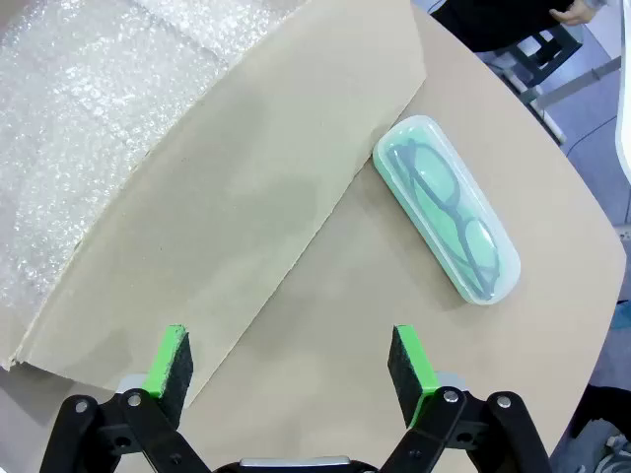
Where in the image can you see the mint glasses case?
[446,222]

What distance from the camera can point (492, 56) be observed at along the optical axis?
147.0cm

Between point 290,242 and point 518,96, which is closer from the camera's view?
point 290,242

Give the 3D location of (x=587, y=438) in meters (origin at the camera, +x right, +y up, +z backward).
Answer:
(1.643, -1.181, -1.463)

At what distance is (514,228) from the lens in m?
0.305

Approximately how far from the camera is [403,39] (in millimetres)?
240

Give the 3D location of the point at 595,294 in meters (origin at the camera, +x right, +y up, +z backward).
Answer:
(0.337, -0.062, -0.334)

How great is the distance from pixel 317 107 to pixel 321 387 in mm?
192

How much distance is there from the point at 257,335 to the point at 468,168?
9.03 inches

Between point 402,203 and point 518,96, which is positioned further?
point 518,96

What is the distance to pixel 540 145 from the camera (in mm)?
329

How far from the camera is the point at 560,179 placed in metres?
0.333

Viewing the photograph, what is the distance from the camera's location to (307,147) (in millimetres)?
209

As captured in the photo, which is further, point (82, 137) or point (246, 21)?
point (246, 21)

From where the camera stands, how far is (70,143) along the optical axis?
0.690 feet

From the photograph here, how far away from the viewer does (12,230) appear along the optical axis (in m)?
0.191

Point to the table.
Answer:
(345, 326)

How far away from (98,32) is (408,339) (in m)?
0.318

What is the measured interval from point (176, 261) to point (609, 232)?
492 millimetres
